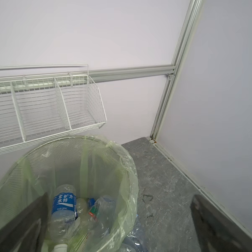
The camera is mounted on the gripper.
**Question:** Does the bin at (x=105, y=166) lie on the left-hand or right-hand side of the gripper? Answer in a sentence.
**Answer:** Relative to my fingers, the bin at (x=105, y=166) is on my left.

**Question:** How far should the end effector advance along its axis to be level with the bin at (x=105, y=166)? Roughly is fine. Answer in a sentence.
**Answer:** Along where the gripper points, the separation between its tips and the bin at (x=105, y=166) is 25 cm.

